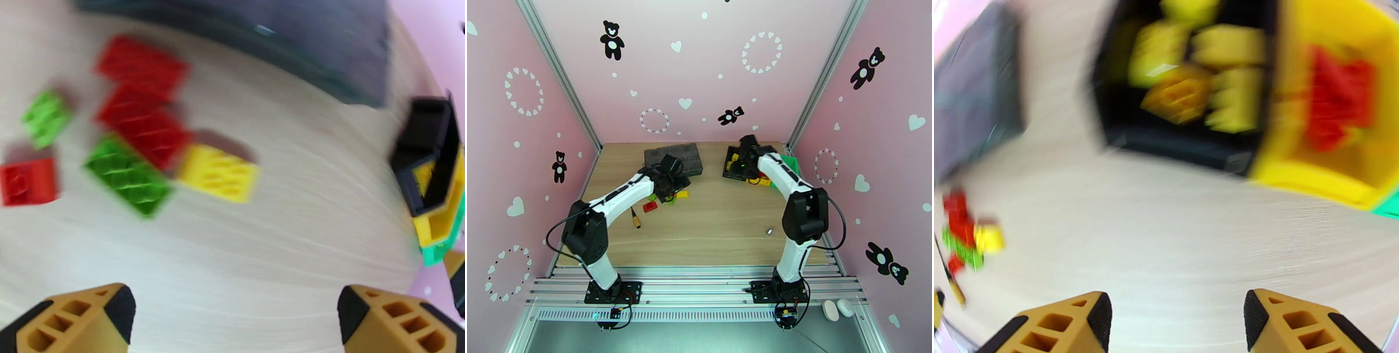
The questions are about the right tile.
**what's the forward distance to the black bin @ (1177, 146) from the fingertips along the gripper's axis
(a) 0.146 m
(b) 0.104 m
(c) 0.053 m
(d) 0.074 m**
b

